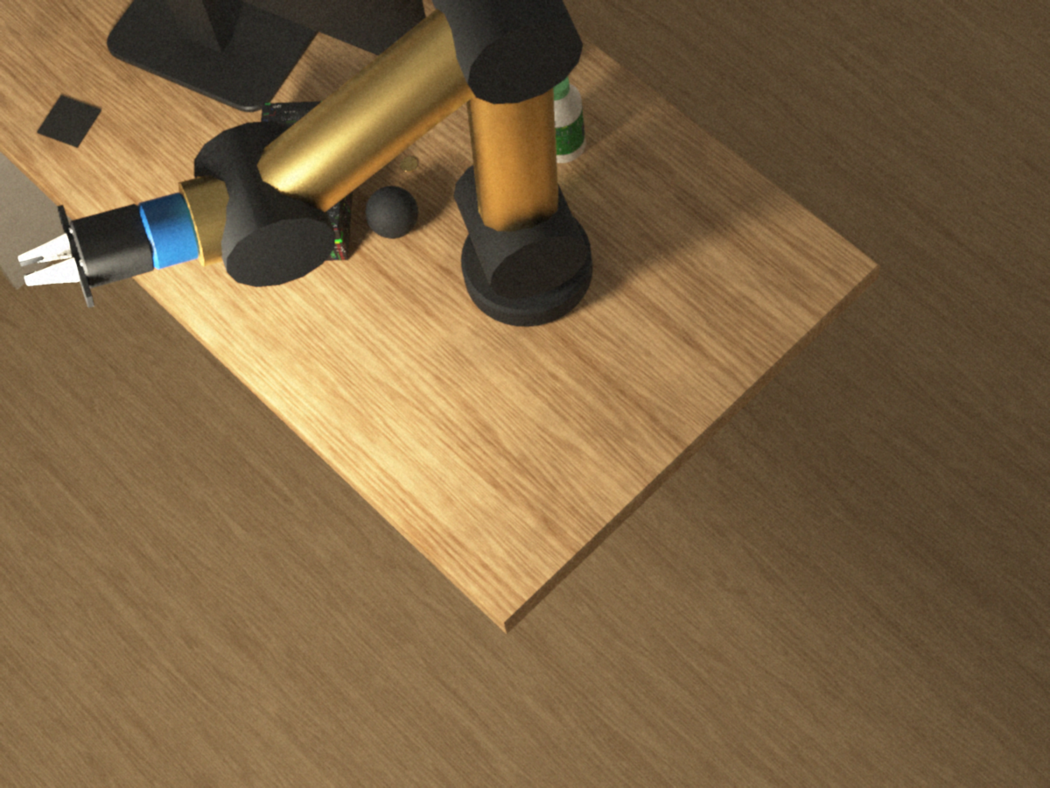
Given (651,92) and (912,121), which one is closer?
(651,92)

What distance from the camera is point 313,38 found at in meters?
2.25

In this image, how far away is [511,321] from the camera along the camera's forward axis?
205.0cm

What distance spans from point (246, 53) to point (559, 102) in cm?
40.3

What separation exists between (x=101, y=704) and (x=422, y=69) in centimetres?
134.7

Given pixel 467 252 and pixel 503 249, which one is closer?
pixel 503 249

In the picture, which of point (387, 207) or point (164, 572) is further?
point (164, 572)

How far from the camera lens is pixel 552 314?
6.703 ft

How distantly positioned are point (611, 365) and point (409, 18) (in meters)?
0.41

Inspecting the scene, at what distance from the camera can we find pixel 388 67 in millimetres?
1712

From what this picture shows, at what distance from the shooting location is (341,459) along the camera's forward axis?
6.598 ft

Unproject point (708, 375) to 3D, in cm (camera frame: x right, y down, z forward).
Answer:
(18.8, -1.9, 201.7)

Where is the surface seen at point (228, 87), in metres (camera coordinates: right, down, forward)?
(-0.335, -0.346, 2.218)

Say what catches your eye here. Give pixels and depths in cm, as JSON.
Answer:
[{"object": "tile", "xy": [69, 121], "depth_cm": 222.5}, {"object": "ball", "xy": [392, 212], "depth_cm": 207.5}]

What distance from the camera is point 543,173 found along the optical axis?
73.57 inches

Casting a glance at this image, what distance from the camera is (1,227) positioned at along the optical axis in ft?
9.55

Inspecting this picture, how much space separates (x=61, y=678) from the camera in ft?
9.01

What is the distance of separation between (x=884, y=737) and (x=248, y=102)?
1182 millimetres
